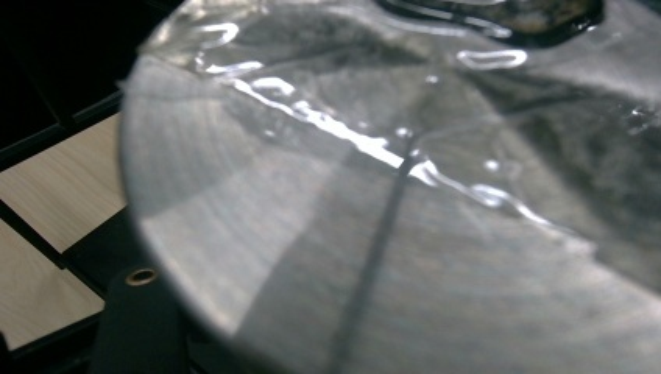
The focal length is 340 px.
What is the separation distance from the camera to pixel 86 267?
1.078 ft

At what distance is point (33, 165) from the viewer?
1.386 feet

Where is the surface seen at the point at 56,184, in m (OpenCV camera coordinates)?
(-0.329, -0.002, 0.406)

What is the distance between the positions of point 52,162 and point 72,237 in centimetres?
13.4

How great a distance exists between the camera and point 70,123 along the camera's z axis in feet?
0.927

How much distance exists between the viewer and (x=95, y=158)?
0.440 meters

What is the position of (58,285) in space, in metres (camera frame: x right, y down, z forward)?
(-0.267, 0.098, 0.330)

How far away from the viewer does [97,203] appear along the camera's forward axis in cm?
39.2

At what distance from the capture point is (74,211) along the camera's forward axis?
1.257ft

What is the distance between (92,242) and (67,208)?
0.076m

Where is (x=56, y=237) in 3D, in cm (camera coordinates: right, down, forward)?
(-29.2, 5.5, 35.9)

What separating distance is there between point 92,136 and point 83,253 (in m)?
0.204

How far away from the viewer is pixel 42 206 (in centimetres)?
38.4

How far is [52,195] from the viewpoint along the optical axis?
15.54 inches

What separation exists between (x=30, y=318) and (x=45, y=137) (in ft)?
0.565

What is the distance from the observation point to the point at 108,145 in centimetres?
45.5
